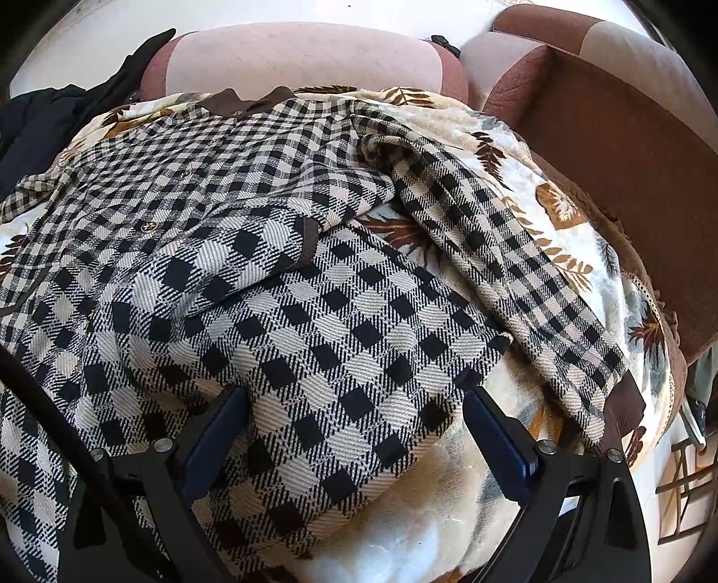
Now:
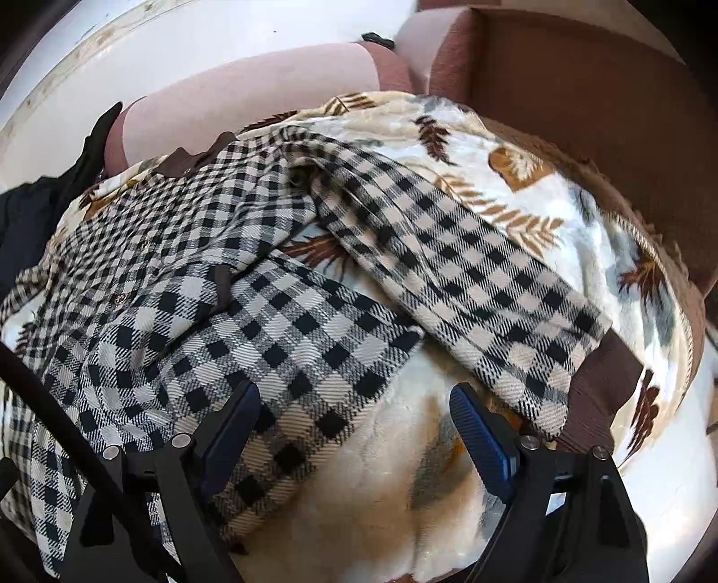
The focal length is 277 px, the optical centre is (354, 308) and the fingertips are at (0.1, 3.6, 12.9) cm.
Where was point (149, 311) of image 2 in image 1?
[219, 248]
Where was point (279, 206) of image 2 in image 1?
[361, 176]
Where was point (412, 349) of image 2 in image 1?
[504, 353]
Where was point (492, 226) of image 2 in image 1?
[547, 258]
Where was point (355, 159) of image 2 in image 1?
[439, 156]
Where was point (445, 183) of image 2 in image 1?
[508, 205]
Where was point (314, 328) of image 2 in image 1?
[412, 313]
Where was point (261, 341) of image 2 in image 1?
[350, 314]
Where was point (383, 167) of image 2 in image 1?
[465, 173]
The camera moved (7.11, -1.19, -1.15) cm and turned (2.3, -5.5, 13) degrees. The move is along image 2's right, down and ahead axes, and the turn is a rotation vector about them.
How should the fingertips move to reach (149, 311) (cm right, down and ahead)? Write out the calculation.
In image 1: (219, 248)
Lens distortion: too large to triangulate
Depth ≈ 13.8 cm
Right of the camera ≈ -12.9 cm
Down from the camera ≈ 0.2 cm
From the fingertips = (right, down, depth) - fingertips = (-12.9, 0.2, 13.8) - (0.1, 3.6, 12.9) = (-13.0, -3.4, 0.9) cm
Between the fingers? no
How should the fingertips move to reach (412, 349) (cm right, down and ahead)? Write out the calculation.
In image 1: (504, 353)
Lens distortion: too large to triangulate
Depth ≈ 14.0 cm
Right of the camera = (x - centre x) × depth / focal length = (412 - 354) × 14.0 / 277 = 2.9 cm
Down from the camera = (y - centre y) × depth / focal length = (349 - 308) × 14.0 / 277 = 2.1 cm
From the fingertips = (right, down, depth) - fingertips = (2.9, 2.1, 14.0) - (0.1, 3.6, 12.9) = (2.8, -1.5, 1.1) cm
Between the fingers? maybe
